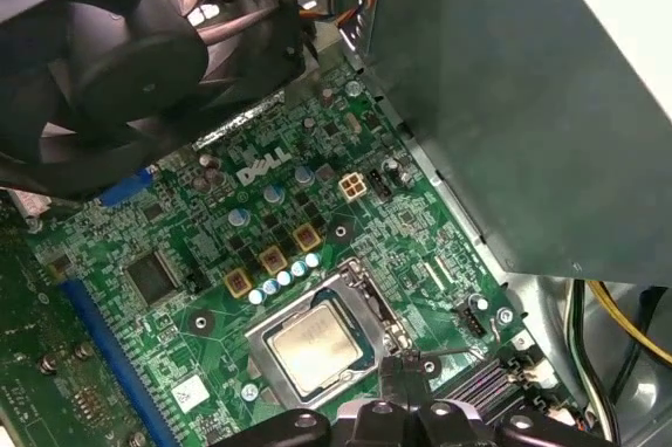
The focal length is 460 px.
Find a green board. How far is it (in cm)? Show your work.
Location: (406, 239)
Edges: (131, 361), (436, 195)
Span in pixels = √((436 - 131)² + (361 - 195)²) = 347 px
Physical span ≈ 15.9 cm
Depth = focal length × physical span / span in pixels = 460 × 15.9 / 347 = 21.1 cm
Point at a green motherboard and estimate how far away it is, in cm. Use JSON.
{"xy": [285, 252], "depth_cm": 21.5}
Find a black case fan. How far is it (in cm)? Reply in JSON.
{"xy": [112, 81], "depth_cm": 11.4}
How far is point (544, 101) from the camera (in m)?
0.12
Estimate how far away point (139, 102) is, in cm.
12.9
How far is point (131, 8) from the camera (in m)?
0.11
